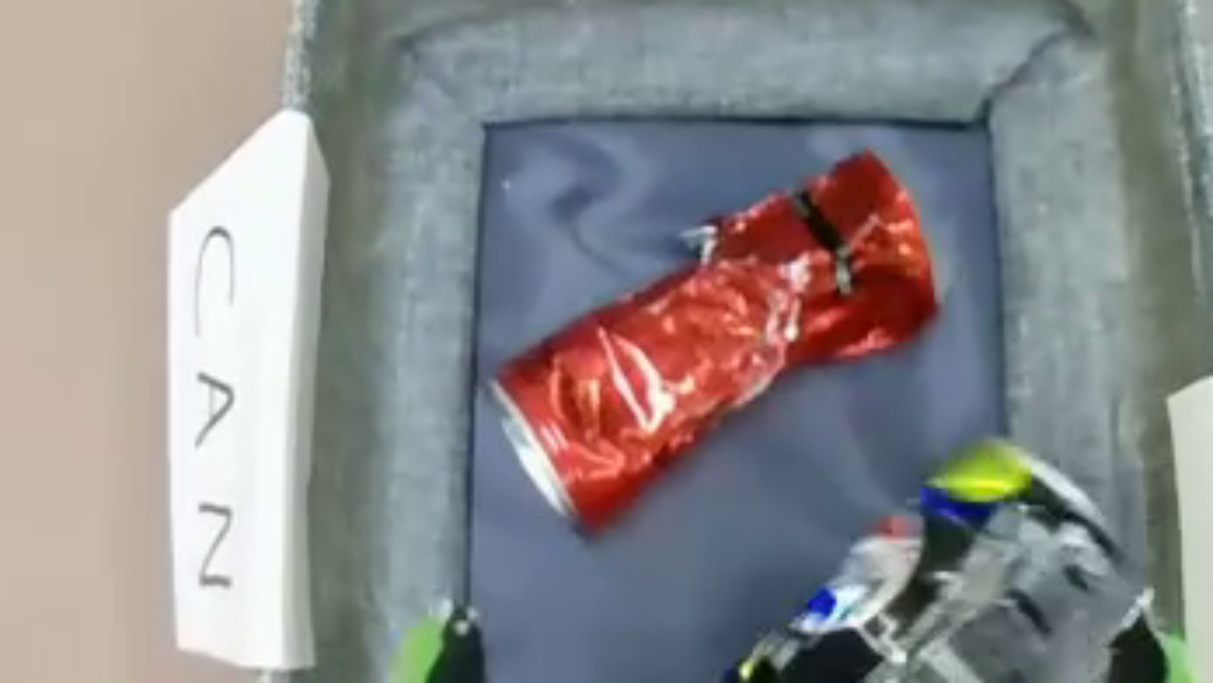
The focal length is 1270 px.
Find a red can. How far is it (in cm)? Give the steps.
Location: (719, 339)
Opposite edges: (521, 457), (919, 213)
Apparent size = sqrt((919 - 521)^2 + (457 - 213)^2) = 467 px
Real size: about 12.3 cm
Distance = focal length * real size / apparent size = 1270 * 12.3 / 467 = 33.4 cm
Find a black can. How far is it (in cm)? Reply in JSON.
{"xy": [925, 632], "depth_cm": 31.3}
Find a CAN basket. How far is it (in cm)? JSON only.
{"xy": [1113, 144], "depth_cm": 34.9}
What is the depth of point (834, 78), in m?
0.371
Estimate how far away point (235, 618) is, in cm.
27.2
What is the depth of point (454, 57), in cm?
36.9
